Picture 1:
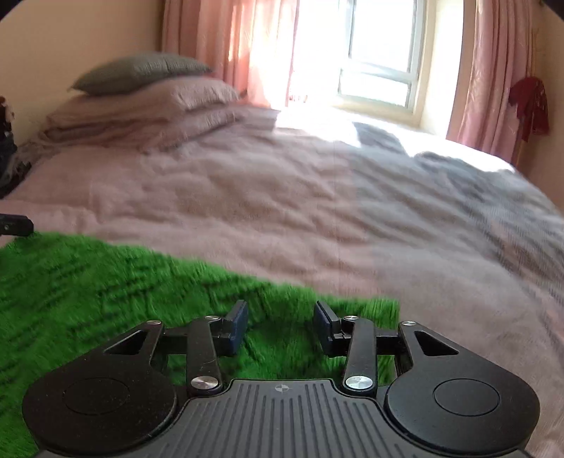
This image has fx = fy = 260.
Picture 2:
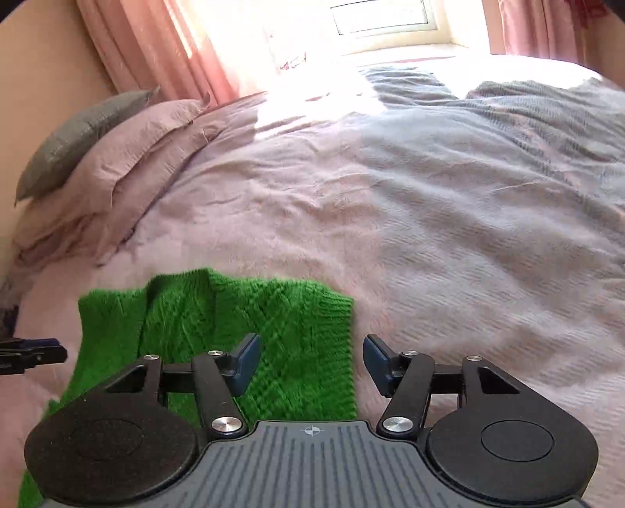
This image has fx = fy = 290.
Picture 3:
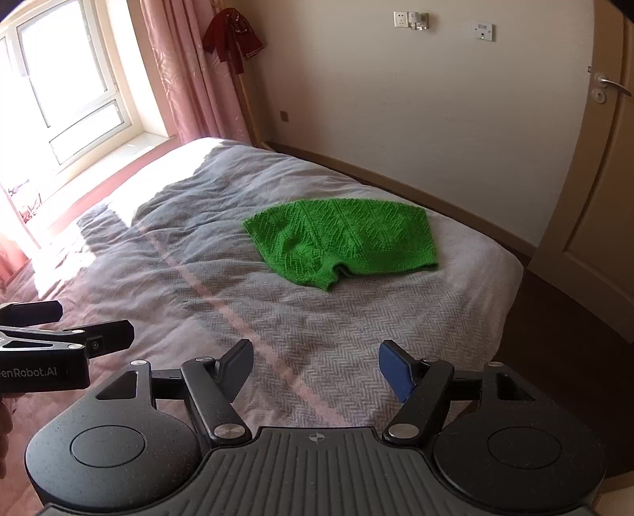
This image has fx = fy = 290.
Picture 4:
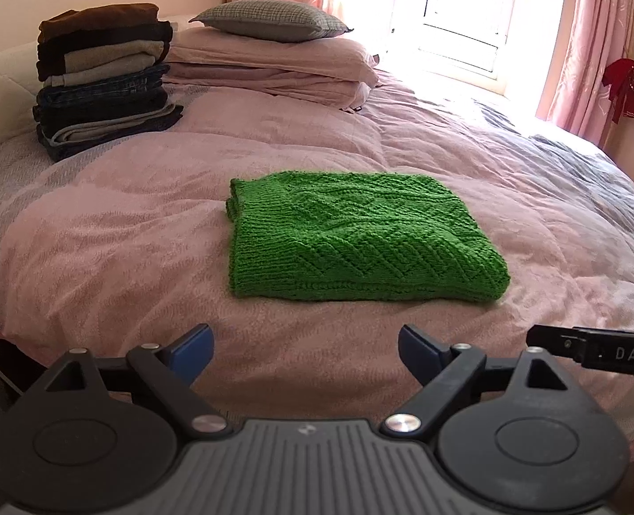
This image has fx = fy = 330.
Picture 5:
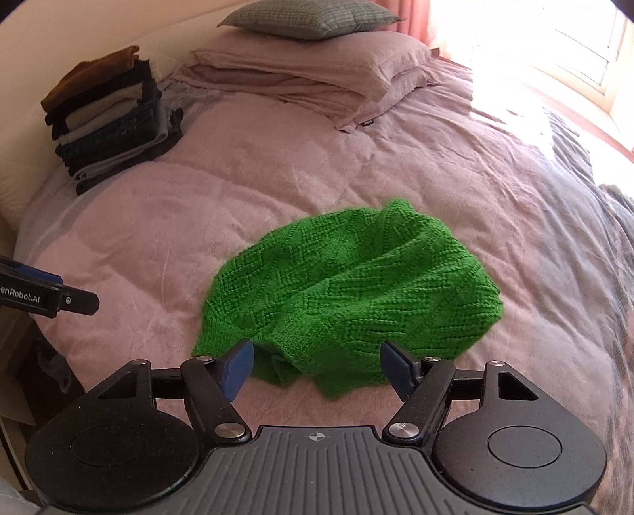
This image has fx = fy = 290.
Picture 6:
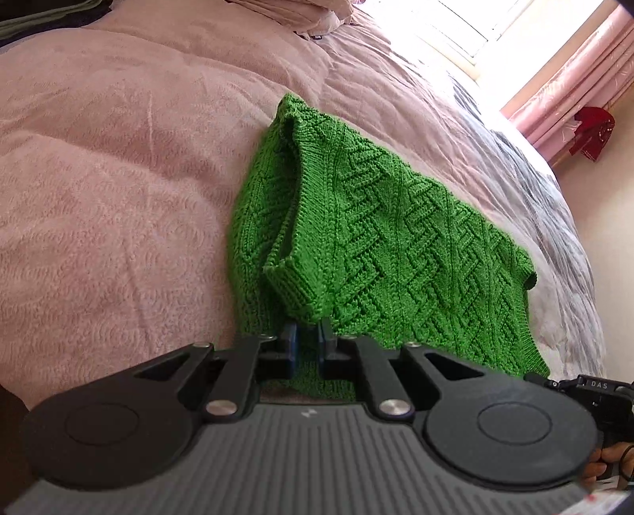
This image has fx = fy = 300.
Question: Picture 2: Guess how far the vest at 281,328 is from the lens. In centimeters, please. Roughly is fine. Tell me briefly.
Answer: Close to 20 cm.

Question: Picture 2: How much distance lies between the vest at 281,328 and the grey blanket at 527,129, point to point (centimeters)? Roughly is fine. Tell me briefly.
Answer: Around 43 cm.

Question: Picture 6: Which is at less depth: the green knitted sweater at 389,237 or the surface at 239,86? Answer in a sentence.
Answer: The green knitted sweater at 389,237 is the nearer one.

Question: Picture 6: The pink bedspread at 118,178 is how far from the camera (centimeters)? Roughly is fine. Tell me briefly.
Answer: Looks like 17 cm.

